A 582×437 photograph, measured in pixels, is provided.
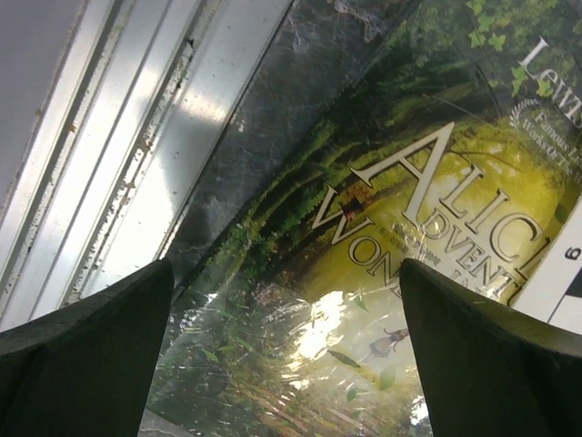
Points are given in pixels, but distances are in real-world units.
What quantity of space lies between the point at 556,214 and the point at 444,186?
1.79 inches

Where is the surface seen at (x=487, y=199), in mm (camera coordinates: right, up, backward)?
(72, 7, -144)

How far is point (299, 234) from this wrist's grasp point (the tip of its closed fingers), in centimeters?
1.4

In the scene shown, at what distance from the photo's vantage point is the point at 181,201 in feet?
0.51

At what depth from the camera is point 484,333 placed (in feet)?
0.28

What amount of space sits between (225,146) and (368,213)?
5.9cm

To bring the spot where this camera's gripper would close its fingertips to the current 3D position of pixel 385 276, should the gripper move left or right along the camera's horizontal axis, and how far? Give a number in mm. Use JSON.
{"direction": "right", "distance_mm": 38}

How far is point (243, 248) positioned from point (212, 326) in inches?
1.42

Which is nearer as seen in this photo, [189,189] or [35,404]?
[35,404]

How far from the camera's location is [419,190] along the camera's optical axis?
0.467 feet

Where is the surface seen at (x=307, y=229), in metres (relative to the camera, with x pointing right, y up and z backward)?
(0.006, -0.004, -0.147)

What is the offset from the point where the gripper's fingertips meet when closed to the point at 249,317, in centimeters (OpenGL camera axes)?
(-1.5, -2.1, -0.9)

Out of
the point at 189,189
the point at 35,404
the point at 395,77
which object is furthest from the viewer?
the point at 189,189

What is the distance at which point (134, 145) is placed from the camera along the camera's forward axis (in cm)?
14.9

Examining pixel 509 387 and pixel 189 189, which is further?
pixel 189 189

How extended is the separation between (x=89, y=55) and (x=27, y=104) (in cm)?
3.1

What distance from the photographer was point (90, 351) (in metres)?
0.09

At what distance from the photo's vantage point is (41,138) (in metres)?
0.15

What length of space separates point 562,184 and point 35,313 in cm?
22.1

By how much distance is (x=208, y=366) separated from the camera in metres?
0.17

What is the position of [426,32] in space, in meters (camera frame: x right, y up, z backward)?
(0.045, 0.062, -0.130)

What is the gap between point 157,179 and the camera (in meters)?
0.15

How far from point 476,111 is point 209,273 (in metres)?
0.11

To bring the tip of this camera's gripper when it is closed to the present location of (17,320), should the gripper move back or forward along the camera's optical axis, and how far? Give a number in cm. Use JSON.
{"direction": "forward", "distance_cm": 2.3}

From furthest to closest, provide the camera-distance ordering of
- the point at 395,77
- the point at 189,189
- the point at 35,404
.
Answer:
the point at 189,189
the point at 395,77
the point at 35,404

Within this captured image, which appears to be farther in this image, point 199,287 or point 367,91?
point 199,287

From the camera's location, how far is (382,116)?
0.14 metres
